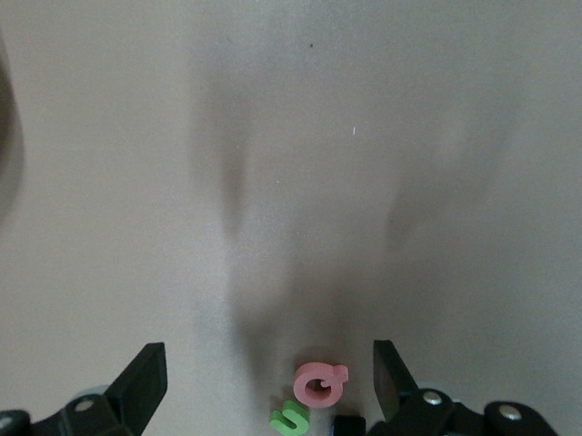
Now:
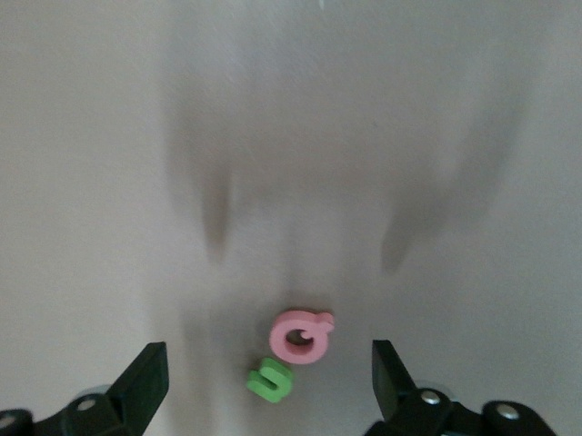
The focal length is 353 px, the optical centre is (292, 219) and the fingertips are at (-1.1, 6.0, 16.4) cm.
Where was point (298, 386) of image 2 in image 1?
[315, 426]
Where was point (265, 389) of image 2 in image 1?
[286, 427]
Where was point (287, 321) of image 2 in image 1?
[309, 371]
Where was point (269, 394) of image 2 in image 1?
[288, 432]
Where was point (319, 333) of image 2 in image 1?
[336, 383]
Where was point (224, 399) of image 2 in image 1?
[248, 434]
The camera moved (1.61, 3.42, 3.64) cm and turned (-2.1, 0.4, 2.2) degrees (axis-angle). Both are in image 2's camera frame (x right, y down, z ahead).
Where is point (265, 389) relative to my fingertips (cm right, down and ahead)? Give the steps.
Same point in image 1: (286, 427)
Lens distortion: small
With the camera's turn undone = (286, 427) rotated by (2.1, -0.4, -2.2) degrees = (291, 410)
Parallax in x = 291 − 265 = 26 px
Pixels from centre = 291 − 292 = -1 px
Depth = (focal length × move right − pixels from centre × move ahead) / parallax = (353 × 1.61 − (-1) × 3.64) / 26 = (568.33 − (-3.64)) / 26 = 571.97 / 26 = 22.0 cm
Right of the camera = (x − centre x) × depth / focal length = (265 − 292) × 22.0 / 353 = -1.7 cm
Down from the camera = (y − centre y) × depth / focal length = (389 − 219) × 22.0 / 353 = 10.6 cm
Offset = (right, down, depth) − fingertips = (-1.7, 10.6, 22.0) − (-1.1, 6.0, 16.4) = (-0.6, 4.6, 5.6) cm
Between the fingers? no
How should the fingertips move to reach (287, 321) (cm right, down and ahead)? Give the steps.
Same point in image 1: (309, 371)
Lens distortion: small
With the camera's turn undone = (309, 371) rotated by (2.1, -0.4, -2.2) degrees = (312, 355)
Parallax in y = 355 − 321 = 34 px
Pixels from centre = 355 − 219 = 136 px
Depth = (focal length × move down − pixels from centre × move ahead) / parallax = (353 × 3.42 − 136 × 3.64) / 34 = (1207.26 − 495.04) / 34 = 712.22 / 34 = 20.9 cm
Right of the camera = (x − centre x) × depth / focal length = (287 − 292) × 20.9 / 353 = -0.3 cm
Down from the camera = (y − centre y) × depth / focal length = (321 − 219) × 20.9 / 353 = 6.0 cm
Offset = (right, down, depth) − fingertips = (-0.3, 6.0, 20.9) − (-1.1, 6.0, 16.4) = (0.8, 0.0, 4.5) cm
Between the fingers? no
